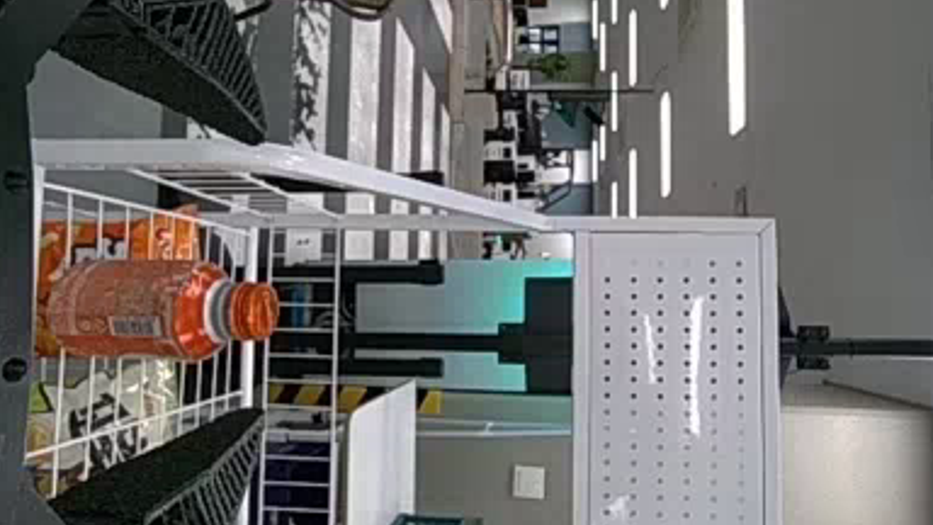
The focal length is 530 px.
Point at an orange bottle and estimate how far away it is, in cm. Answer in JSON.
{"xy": [132, 307], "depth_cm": 31.5}
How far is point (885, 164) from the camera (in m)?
2.28
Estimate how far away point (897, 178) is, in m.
2.19
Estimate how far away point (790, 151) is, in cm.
314.1
